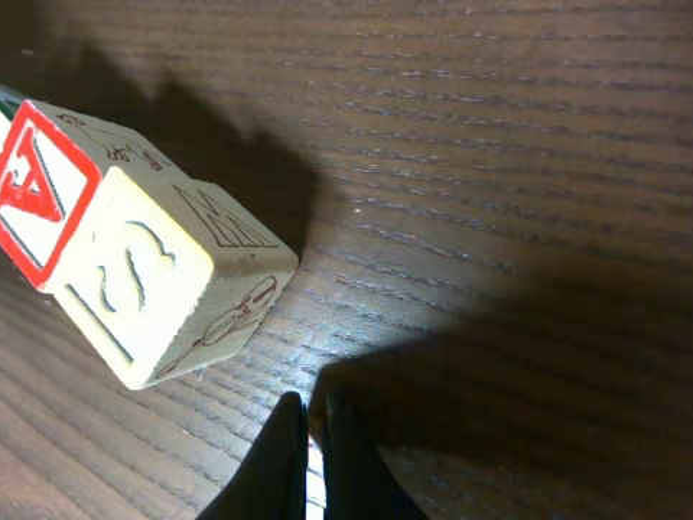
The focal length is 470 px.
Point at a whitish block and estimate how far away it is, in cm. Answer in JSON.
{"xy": [181, 265], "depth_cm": 7.4}
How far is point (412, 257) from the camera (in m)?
0.090
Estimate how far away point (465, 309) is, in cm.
8.6
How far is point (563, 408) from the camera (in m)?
0.079
